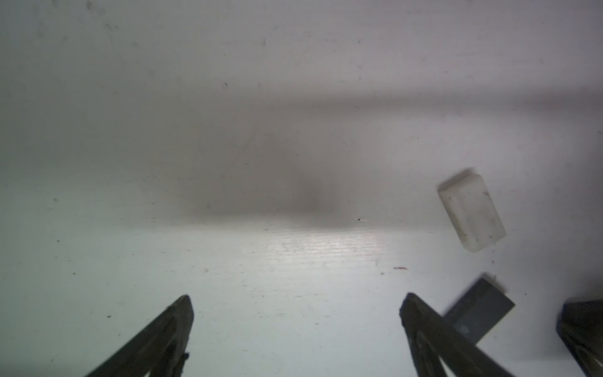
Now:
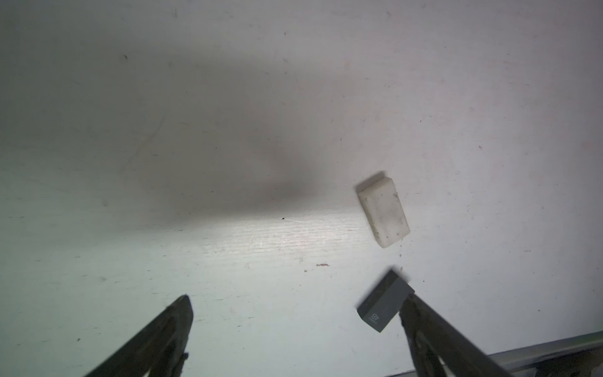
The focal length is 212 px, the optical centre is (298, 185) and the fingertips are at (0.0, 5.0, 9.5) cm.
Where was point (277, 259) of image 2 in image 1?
[353, 260]
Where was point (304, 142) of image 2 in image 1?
[379, 143]
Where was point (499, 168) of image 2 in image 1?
out of view
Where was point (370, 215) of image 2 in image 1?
[455, 215]
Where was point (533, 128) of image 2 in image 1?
out of view
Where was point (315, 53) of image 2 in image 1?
[389, 54]
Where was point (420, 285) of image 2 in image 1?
[521, 298]
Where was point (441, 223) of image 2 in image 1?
[548, 226]
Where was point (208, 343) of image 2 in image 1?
[289, 337]
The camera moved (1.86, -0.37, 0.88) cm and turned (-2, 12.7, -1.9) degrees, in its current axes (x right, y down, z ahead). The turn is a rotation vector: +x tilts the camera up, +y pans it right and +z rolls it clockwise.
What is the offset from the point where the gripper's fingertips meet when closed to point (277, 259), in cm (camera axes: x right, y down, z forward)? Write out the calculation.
Match in image 1: (353, 260)
Lens distortion: small
Corrected for the turn = (353, 260) rotated by (2, -12.7, 1.9) degrees = (302, 251)
Disparity in x = 302 - 277 = 25 px
Pixels from centre = 302 - 298 = 4 px
Depth = (focal length * move right - pixels from centre * move ahead) / disparity = (212 * 1.86 - 4 * 0.88) / 25 = (394.32 - 3.52) / 25 = 390.8 / 25 = 15.6 cm
Right of the camera: about -1.5 cm
Down from the camera: about 5.1 cm
Offset = (right, down, depth) - fingertips = (-1.5, 5.1, 15.6) - (0.0, 5.0, 9.5) = (-1.5, 0.1, 6.1) cm
Is that point where the fingertips would close? no
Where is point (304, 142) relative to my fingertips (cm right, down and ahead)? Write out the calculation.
Match in image 1: (379, 143)
Lens distortion: small
Corrected for the turn = (379, 143) rotated by (2, -12.7, 1.9) degrees = (330, 140)
Disparity in x = 330 - 304 = 26 px
Pixels from centre = 330 - 298 = 32 px
Depth = (focal length * move right - pixels from centre * move ahead) / disparity = (212 * 1.86 - 32 * 0.88) / 26 = (394.32 - 28.16) / 26 = 366.16 / 26 = 14.1 cm
Right of the camera: about 0.4 cm
Down from the camera: about -2.7 cm
Offset = (right, down, depth) - fingertips = (0.4, -2.7, 14.1) - (0.0, 5.0, 9.5) = (0.4, -7.7, 4.6) cm
Is that point where the fingertips would close? no
